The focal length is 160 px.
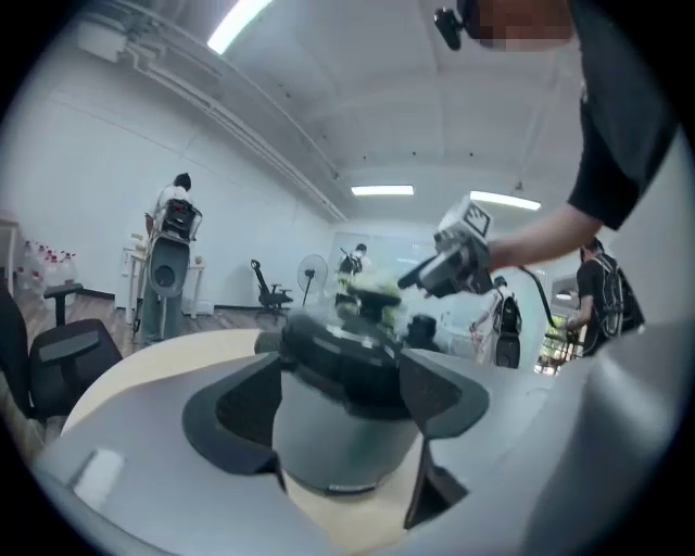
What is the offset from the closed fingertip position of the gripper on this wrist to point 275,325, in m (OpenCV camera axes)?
(-1.250, 0.841, 2.624)

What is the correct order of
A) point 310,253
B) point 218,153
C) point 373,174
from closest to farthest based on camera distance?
1. point 218,153
2. point 373,174
3. point 310,253

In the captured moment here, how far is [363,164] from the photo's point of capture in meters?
3.299

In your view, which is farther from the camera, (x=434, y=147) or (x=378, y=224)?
(x=378, y=224)

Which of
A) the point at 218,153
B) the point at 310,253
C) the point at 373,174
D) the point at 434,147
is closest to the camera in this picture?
the point at 218,153

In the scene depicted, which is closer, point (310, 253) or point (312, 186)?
point (312, 186)

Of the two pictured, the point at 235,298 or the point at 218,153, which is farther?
the point at 235,298

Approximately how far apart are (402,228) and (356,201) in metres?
1.606

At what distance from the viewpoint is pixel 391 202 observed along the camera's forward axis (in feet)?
13.278

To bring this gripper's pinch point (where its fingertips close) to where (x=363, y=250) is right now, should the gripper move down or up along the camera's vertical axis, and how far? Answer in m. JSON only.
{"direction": "up", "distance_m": 0.482}

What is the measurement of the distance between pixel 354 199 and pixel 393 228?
1.500m

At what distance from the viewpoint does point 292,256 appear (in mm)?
3785

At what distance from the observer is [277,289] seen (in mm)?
3527

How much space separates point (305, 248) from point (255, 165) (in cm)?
219.6

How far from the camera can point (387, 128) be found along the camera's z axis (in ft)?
7.556

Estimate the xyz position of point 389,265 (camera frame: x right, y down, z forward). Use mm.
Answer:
(1089, -244, 3901)

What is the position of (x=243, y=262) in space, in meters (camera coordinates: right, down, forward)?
(-1.868, -0.245, 2.750)

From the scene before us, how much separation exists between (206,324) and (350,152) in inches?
163.51

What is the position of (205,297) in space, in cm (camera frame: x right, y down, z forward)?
(-229.4, 35.7, 221.6)

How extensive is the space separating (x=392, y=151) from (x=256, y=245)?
10.906ft

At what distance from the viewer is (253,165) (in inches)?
96.04

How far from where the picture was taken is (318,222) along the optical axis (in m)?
4.325

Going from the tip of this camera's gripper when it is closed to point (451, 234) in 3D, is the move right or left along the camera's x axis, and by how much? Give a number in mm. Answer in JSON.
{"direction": "right", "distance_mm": 188}

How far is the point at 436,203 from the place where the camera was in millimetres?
3522

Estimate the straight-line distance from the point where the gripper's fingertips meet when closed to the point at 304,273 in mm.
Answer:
3169

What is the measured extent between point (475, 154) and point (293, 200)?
152.09 inches

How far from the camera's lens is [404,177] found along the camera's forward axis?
3.301 m
